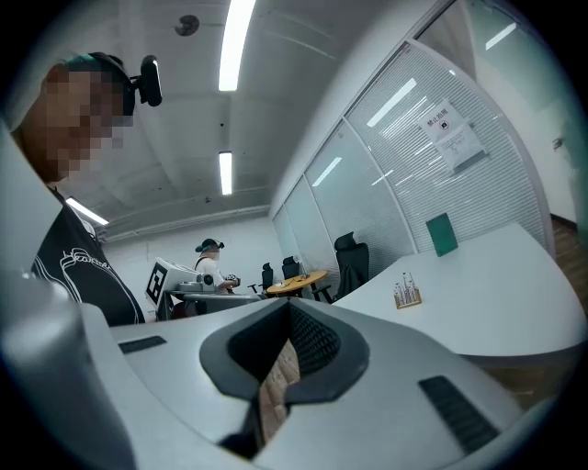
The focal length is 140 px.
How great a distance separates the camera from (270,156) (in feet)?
11.390

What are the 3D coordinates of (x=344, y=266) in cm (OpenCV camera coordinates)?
(57.3, 38.4, 142.4)

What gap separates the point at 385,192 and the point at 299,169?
1.682m

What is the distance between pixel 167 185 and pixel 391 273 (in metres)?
5.074

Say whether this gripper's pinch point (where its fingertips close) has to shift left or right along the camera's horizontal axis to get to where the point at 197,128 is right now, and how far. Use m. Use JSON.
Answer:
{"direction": "left", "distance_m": 1.910}

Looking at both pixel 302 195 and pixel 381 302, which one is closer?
pixel 381 302

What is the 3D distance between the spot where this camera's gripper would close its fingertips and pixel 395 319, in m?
0.562

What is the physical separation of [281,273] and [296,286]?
2256mm

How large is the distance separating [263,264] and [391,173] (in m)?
3.716

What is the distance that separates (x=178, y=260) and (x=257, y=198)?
3.056 metres

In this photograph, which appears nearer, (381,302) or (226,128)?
(381,302)

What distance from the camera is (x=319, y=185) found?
2.145 m

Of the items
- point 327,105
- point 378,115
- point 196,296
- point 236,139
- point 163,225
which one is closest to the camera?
point 196,296

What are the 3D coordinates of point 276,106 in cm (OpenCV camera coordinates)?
(-31.5, -246.8, 219.7)

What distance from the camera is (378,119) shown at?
1035 mm

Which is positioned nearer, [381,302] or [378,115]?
[381,302]

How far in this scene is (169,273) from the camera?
150 millimetres

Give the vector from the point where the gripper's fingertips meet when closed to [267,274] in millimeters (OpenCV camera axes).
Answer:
(-657, 1147, 3576)

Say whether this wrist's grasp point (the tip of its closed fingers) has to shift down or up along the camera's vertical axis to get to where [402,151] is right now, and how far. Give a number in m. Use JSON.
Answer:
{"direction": "up", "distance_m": 0.771}

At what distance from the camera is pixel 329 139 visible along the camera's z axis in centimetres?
170.8

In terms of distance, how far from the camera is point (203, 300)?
6.33 inches

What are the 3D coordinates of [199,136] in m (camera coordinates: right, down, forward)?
(-1.968, -2.033, 2.297)

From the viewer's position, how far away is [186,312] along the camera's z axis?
15.2cm

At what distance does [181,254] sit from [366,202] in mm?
4486

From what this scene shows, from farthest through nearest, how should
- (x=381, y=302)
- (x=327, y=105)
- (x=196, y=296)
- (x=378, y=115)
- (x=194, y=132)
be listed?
(x=194, y=132) → (x=327, y=105) → (x=378, y=115) → (x=381, y=302) → (x=196, y=296)

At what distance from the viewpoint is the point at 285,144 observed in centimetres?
278.8

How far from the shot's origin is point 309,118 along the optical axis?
6.325ft
